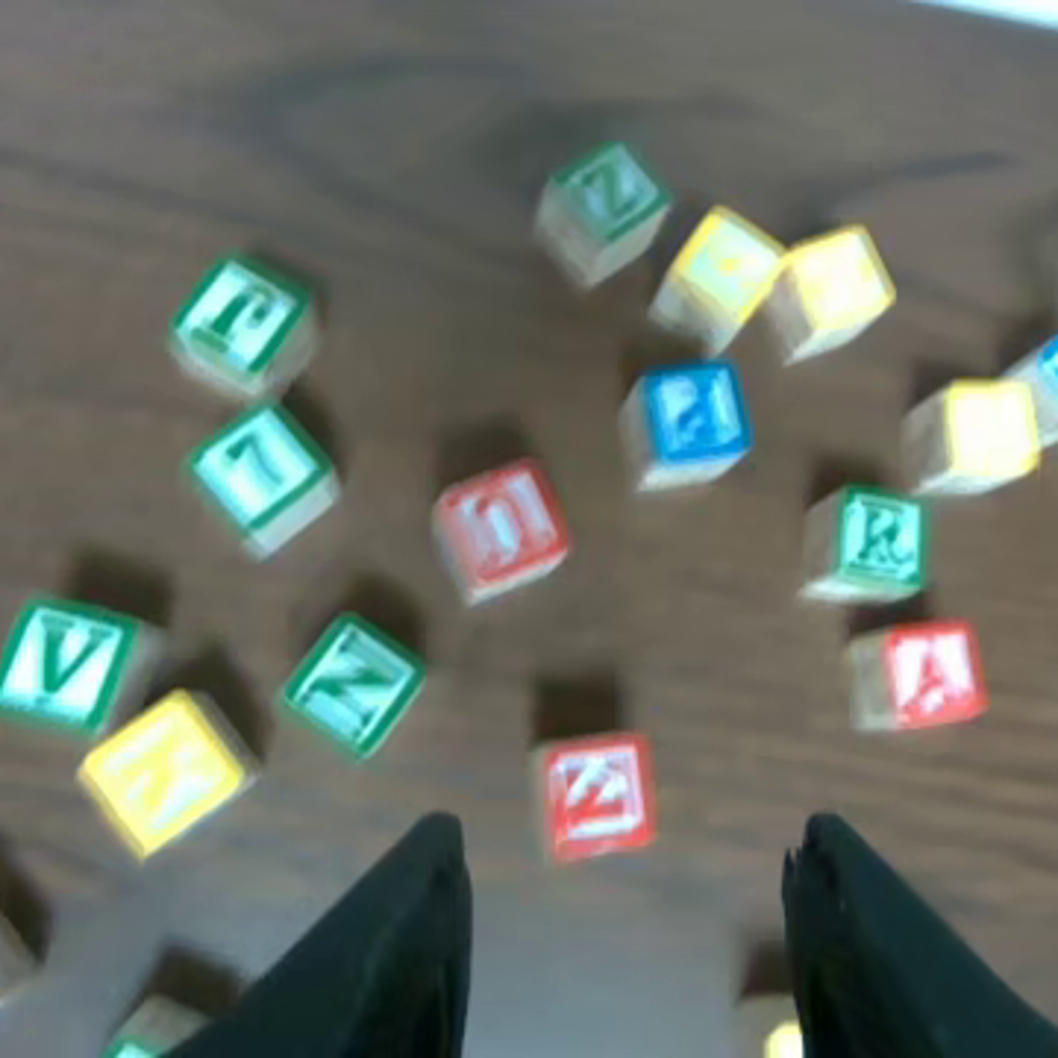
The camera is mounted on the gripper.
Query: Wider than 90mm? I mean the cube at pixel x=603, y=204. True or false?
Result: false
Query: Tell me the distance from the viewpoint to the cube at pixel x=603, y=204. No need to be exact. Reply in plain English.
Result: The distance between the lens and the cube at pixel x=603, y=204 is 31cm.
